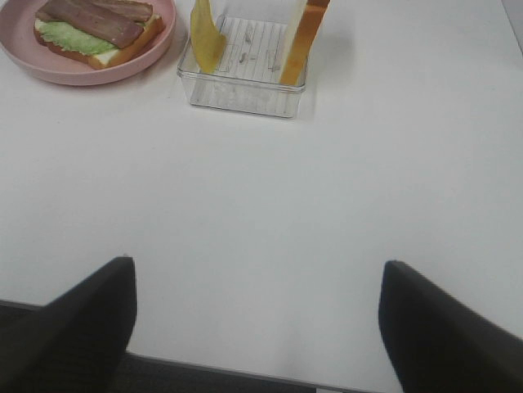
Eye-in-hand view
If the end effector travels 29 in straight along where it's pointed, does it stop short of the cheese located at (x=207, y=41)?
no
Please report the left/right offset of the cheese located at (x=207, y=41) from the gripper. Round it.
left by 0.05 m
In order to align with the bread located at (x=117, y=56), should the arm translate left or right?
left
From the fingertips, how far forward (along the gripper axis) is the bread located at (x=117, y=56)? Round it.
~0.38 m
